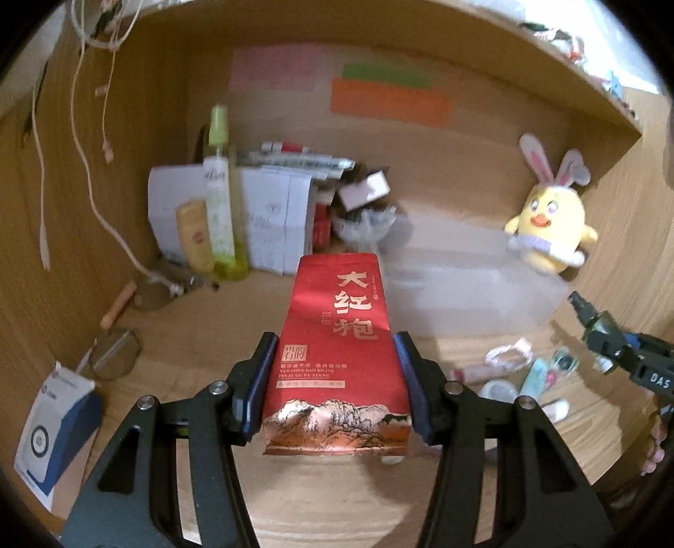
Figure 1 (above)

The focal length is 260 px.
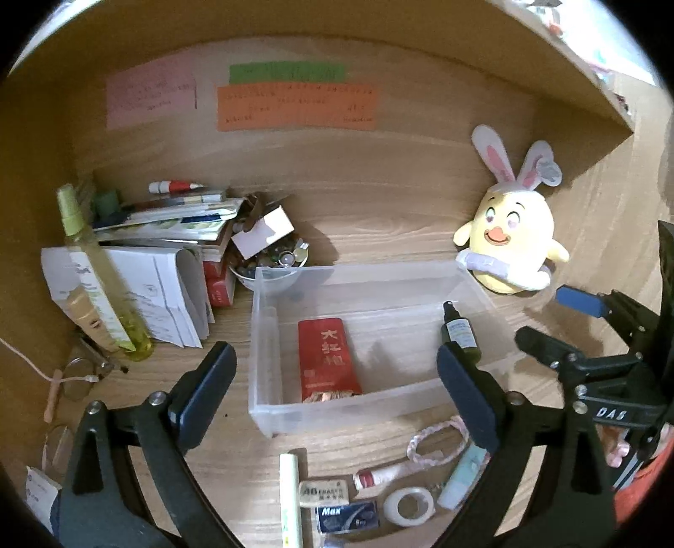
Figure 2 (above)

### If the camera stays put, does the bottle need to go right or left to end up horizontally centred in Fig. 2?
Left.

